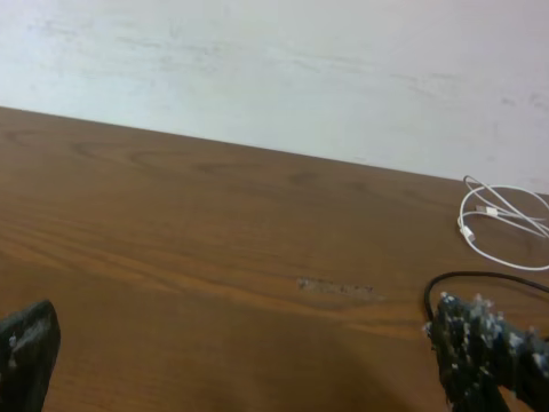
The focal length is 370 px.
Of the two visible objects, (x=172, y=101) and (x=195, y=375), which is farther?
(x=172, y=101)

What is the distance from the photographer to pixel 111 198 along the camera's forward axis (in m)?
0.431

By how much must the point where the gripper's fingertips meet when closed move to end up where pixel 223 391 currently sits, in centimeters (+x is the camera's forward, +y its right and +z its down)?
(16.1, -2.6, 9.5)

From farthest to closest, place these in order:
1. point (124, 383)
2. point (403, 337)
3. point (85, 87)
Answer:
point (85, 87) > point (403, 337) > point (124, 383)

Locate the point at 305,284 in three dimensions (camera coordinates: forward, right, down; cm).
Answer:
(36.0, 2.9, 7.5)

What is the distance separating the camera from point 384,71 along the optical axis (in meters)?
0.552

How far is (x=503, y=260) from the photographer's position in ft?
1.467

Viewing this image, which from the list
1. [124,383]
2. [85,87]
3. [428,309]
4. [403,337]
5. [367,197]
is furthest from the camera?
[85,87]

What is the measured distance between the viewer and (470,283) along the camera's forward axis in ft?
1.321

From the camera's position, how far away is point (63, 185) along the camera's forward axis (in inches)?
17.21

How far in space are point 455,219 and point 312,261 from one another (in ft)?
0.770

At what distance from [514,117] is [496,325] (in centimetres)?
59.5

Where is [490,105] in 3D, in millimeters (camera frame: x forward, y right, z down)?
(567, 310, -145)

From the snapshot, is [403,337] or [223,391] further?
[403,337]

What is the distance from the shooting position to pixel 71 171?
1.548 feet

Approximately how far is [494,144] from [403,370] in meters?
0.437

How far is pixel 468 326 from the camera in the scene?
0.086 m

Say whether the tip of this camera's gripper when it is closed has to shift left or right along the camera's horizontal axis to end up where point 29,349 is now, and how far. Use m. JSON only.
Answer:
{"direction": "left", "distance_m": 0.044}

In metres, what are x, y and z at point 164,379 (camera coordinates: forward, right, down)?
(0.254, -0.078, 0.122)

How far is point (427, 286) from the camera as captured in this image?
38.3 centimetres

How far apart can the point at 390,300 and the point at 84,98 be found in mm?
566

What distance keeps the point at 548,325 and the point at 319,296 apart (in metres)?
0.212

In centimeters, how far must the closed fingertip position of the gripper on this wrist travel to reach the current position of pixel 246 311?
23.3

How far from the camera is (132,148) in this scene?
555 millimetres

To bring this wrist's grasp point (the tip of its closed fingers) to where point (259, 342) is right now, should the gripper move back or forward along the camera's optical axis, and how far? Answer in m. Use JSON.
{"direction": "forward", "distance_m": 0.200}

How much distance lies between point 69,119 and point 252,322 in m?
0.520

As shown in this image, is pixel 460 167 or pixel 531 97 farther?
pixel 460 167
